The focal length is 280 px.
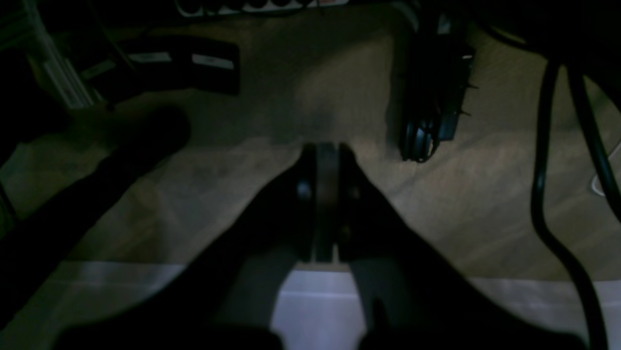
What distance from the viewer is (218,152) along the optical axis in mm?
830

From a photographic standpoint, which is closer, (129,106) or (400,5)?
(400,5)

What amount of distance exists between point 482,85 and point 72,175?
1.24 meters

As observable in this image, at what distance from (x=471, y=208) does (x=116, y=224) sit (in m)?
1.27

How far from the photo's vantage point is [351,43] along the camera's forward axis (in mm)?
612

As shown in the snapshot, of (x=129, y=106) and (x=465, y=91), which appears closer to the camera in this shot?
(x=465, y=91)

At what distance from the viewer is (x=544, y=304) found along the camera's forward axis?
1.03 metres

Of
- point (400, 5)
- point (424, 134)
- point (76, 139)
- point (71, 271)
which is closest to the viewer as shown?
point (400, 5)

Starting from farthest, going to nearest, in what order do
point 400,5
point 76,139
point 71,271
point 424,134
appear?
point 71,271 > point 76,139 > point 424,134 > point 400,5

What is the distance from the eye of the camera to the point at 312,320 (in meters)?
0.96

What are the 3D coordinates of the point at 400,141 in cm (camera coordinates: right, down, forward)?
(23.6, -8.7, 73.0)

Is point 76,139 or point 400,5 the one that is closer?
point 400,5

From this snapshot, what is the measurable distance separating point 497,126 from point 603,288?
0.93m

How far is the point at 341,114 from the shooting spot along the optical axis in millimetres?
717

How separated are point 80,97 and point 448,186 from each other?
1.01m

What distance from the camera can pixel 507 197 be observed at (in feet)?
2.74

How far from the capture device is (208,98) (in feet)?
2.37

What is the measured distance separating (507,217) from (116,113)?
120.2 centimetres

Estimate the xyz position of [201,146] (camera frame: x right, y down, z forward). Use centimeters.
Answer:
(-31.2, -8.2, 82.3)

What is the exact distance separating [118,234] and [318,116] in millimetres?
961

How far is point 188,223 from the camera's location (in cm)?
105.2

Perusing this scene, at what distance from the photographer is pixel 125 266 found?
3.785ft

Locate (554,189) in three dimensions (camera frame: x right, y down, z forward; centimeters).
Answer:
(72.5, 4.4, 80.2)
